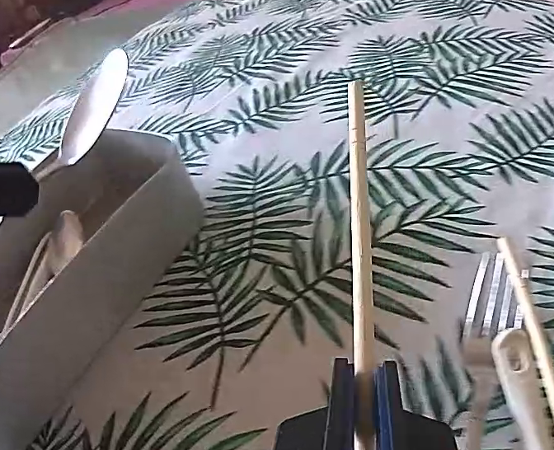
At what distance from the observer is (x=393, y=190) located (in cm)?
29.0

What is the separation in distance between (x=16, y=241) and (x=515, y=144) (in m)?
0.34

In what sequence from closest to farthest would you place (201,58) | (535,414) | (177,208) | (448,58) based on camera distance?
(535,414) < (177,208) < (448,58) < (201,58)

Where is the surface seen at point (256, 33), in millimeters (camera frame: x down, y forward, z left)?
(-218, 554, 28)

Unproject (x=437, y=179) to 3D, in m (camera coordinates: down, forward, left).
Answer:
(-0.028, 0.288, -0.094)

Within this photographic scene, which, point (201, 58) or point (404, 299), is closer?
point (404, 299)

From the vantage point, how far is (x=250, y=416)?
0.683 ft

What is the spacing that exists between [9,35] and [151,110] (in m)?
1.54

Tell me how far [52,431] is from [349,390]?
0.637 ft

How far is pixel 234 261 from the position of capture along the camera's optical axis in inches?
11.13

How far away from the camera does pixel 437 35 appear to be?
0.44 meters

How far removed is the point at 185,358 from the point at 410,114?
22.5cm

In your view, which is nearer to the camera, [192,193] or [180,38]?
[192,193]

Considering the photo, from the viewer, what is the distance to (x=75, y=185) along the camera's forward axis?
352 mm

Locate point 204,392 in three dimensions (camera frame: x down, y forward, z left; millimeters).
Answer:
(76, 224, 35)

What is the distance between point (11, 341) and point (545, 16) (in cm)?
51.9

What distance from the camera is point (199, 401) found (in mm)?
221

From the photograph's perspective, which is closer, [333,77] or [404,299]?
[404,299]

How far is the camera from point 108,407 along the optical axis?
0.761ft

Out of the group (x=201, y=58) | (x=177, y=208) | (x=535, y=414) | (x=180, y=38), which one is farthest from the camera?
(x=180, y=38)

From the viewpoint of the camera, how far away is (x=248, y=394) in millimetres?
217

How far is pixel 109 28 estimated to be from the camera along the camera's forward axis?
79.7 centimetres

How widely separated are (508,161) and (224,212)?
178 mm
